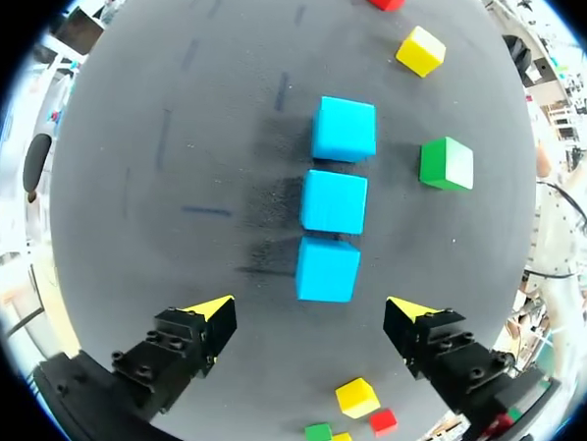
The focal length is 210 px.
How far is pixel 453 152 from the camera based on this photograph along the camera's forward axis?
0.099 metres

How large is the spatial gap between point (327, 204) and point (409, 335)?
0.073 metres

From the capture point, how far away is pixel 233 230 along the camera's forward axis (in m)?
0.131

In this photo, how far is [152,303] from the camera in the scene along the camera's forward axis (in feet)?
0.440

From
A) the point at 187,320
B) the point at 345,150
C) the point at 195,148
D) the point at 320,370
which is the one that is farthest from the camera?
the point at 320,370

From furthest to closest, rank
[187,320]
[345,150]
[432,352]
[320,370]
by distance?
[320,370]
[345,150]
[187,320]
[432,352]

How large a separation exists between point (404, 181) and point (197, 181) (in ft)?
0.472

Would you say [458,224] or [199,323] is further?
[458,224]

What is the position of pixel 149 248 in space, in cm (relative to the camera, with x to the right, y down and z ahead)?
(-11.1, 2.1, 12.9)

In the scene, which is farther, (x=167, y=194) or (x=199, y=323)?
(x=167, y=194)

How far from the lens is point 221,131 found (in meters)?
0.123

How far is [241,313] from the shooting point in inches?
5.42

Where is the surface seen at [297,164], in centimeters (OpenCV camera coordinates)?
(0.2, -3.5, 12.8)

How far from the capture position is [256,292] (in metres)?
0.136

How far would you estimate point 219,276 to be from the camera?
0.134 meters

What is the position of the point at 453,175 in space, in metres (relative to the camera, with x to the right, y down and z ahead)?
(0.101, -0.030, 0.101)

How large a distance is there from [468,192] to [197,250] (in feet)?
0.745

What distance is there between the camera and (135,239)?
12.8 centimetres

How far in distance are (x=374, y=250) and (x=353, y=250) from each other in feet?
0.126

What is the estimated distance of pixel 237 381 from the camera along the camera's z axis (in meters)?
0.146

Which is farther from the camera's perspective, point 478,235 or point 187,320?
point 478,235

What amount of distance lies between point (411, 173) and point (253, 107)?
0.121 metres

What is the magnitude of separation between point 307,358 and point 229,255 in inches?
4.19
